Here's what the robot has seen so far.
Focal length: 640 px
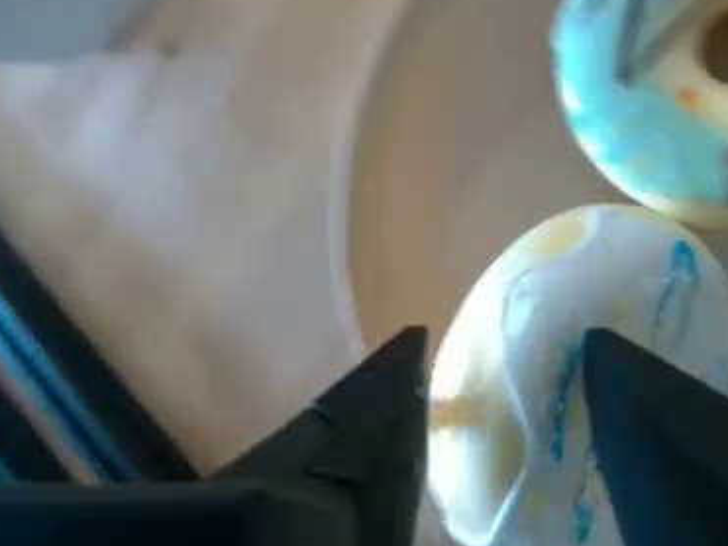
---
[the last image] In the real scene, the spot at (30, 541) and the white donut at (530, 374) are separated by 8.1cm, point to point.
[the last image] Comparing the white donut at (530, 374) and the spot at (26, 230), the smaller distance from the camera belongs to the white donut at (530, 374).
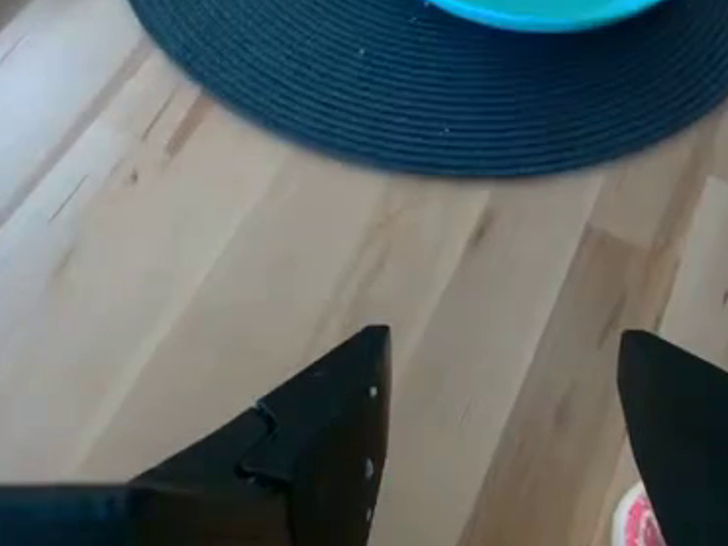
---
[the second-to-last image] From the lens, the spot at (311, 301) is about 23.5cm away.
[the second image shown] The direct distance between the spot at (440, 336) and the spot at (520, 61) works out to 14.8cm.
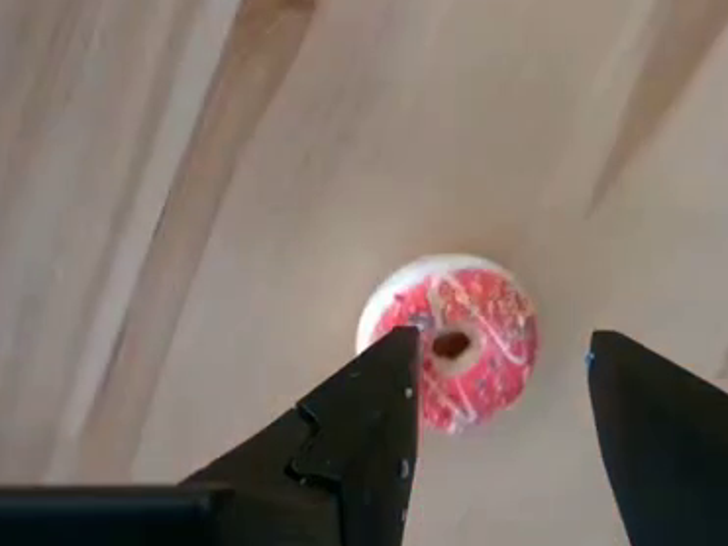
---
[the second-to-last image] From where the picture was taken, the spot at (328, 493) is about 7.2cm away.
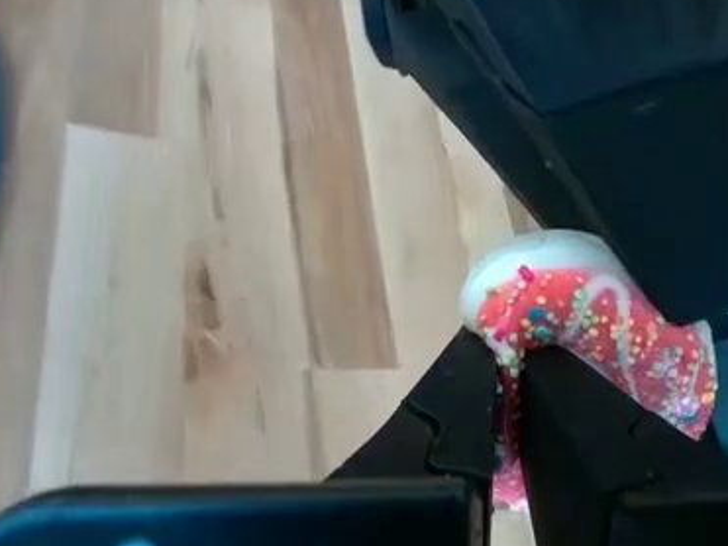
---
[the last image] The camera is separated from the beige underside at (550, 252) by 9.8cm.
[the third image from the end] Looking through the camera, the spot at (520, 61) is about 30.8cm away.
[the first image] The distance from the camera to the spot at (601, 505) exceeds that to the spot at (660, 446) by 3.7cm.
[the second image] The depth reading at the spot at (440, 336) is 25.8cm.
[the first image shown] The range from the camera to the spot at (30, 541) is 3.8cm.
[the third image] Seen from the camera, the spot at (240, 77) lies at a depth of 15.9cm.
